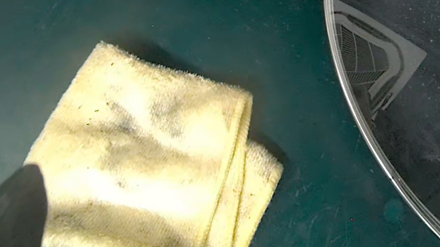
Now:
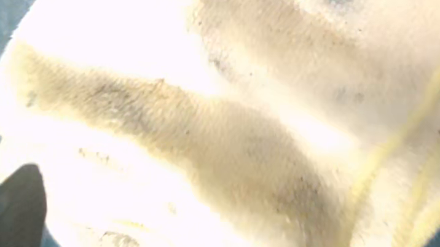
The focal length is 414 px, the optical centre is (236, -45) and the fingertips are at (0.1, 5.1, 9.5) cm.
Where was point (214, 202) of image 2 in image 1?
out of view
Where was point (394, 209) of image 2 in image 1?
[221, 243]
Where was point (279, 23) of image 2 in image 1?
[150, 154]
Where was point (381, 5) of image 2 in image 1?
[195, 131]
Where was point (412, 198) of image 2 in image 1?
[229, 234]
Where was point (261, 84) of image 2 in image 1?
[143, 189]
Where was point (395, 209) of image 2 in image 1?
[222, 243]
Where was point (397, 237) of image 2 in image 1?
out of view
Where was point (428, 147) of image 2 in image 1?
[230, 200]
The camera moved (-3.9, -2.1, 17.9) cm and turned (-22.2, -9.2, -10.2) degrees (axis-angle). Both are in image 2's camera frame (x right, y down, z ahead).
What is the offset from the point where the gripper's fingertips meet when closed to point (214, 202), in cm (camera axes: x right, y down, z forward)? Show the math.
Match in image 1: out of view, so can't triangulate
Depth ≈ 14.1 cm
Right of the camera ≈ -0.8 cm
Down from the camera ≈ 7.9 cm
Offset = (right, down, depth) − fingertips = (-0.8, 7.9, 14.1) − (0.1, 5.1, 9.5) = (-0.9, 2.8, 4.6) cm
Between the fingers? no
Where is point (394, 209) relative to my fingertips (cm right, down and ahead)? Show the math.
Match in image 1: (221, 243)
Lens distortion: small, but non-square pixels can throw off triangulation
Depth ≈ 14.1 cm
Right of the camera ≈ 5.3 cm
Down from the camera ≈ 8.1 cm
Offset = (right, down, depth) − fingertips = (5.3, 8.1, 14.1) − (0.1, 5.1, 9.5) = (5.2, 3.0, 4.6) cm
Between the fingers? no
